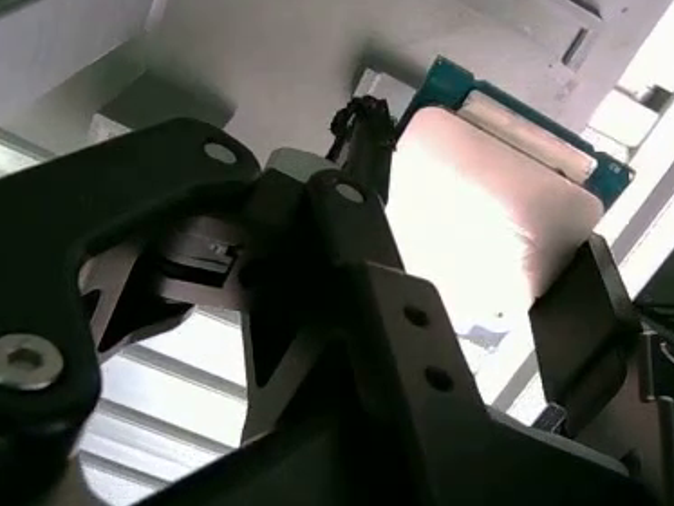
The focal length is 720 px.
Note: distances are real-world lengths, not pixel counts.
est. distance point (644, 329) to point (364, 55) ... 145 mm
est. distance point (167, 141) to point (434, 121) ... 50 mm
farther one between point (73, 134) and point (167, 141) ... Point (73, 134)
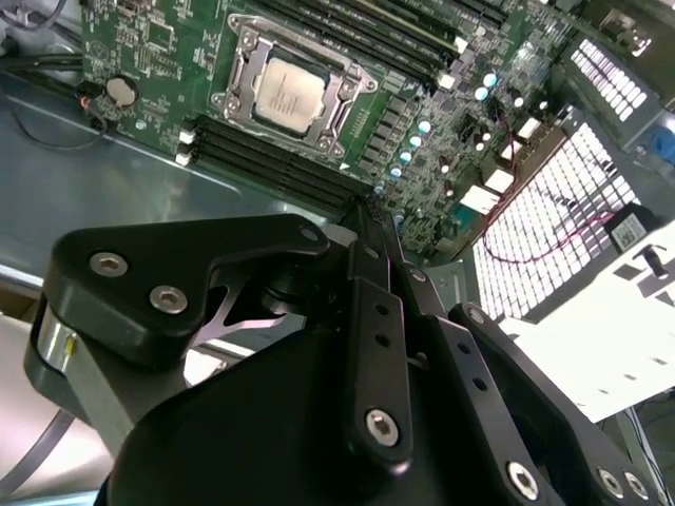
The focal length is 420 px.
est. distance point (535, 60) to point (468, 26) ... 47 mm
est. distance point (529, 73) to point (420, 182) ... 105 mm
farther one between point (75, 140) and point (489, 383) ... Point (75, 140)
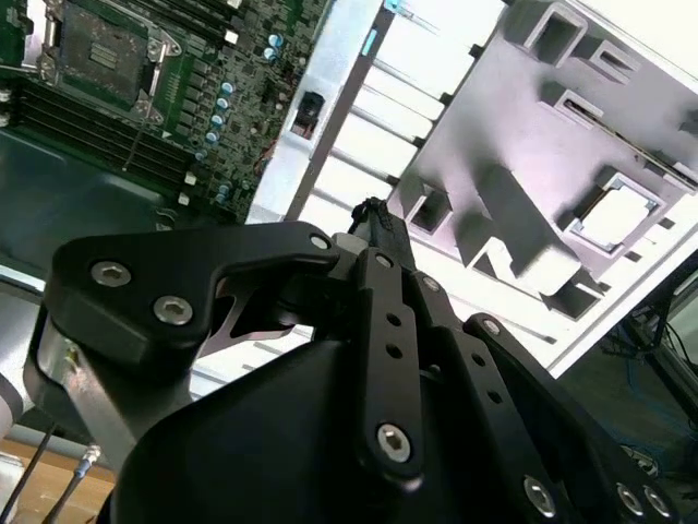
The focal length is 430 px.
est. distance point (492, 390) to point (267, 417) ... 47 mm
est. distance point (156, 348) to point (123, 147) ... 337 mm
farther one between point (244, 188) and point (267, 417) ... Point (244, 188)
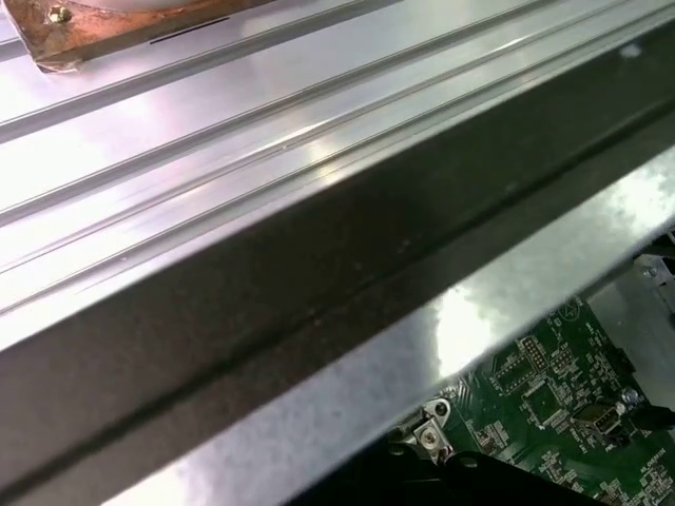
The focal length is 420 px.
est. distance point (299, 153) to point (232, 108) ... 41 mm
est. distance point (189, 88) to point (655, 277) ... 277 mm
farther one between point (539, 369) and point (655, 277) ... Point (655, 277)
